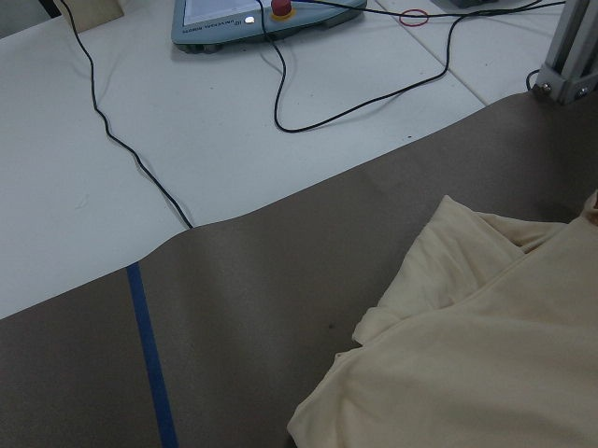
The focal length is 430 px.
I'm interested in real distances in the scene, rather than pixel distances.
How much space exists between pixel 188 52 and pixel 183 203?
291 millimetres

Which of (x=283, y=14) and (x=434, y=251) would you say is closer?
(x=434, y=251)

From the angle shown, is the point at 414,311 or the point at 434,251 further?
the point at 434,251

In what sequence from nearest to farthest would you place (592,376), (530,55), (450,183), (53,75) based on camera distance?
(592,376) < (450,183) < (530,55) < (53,75)

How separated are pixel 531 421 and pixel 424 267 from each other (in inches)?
4.08

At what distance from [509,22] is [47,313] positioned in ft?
2.106

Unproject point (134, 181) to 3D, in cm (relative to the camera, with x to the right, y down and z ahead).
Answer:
(-20.5, -5.6, 54.0)

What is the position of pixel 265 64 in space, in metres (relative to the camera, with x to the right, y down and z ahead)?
(-0.048, -0.232, 0.624)

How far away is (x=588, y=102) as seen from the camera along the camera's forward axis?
35.1 centimetres

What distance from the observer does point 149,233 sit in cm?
49.1

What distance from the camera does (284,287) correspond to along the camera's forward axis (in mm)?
310

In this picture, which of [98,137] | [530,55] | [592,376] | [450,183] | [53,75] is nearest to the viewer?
[592,376]

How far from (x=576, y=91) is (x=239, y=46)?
1.545 feet

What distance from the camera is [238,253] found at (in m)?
0.331

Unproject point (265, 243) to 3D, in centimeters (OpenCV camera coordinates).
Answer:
(-2.6, 1.3, 33.3)

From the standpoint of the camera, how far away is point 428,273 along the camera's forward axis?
0.283 m

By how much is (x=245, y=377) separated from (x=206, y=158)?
32.9 centimetres

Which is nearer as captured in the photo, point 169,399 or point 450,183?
point 169,399

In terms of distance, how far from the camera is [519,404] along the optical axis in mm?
243

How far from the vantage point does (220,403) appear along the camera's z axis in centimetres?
27.3

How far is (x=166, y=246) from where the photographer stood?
0.344m

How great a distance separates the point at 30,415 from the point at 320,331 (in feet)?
0.663

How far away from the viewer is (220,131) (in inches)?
22.22
